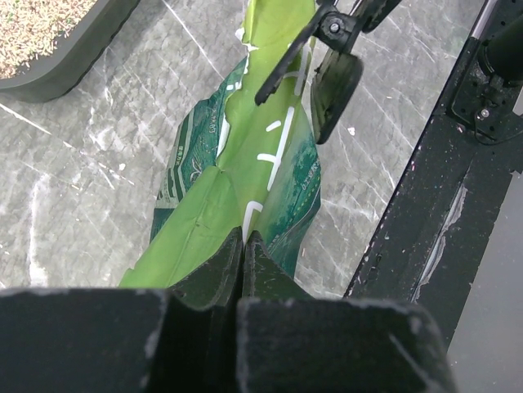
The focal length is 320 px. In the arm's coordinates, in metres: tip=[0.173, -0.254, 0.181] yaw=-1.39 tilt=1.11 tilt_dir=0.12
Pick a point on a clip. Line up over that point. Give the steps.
Clip: pixel (331, 69)
Spot straight below the gripper: (231, 255)
Gap right in the picture ~ 0.020 m
Gap up in the picture ~ 0.050 m
Picture right, in the arm's axes = (cos(yaw), sin(yaw)) = (cos(-1.39), sin(-1.39)) = (0.180, -0.984)
Picture up, in the arm's axes = (-sin(yaw), cos(yaw)) = (0.984, 0.180)
Move = gap right * picture right + gap up * picture up = 0.020 * (0.180, -0.984) + 0.050 * (0.984, 0.180) = (0.053, -0.011) m
Target = tip + move = (0.173, -0.254) + (0.053, -0.011) = (0.226, -0.265) m
Distance to move = sqrt(0.053**2 + (-0.011)**2) = 0.054 m
Lined up before moving (within 0.02 m)? 0.054 >= 0.02, so no
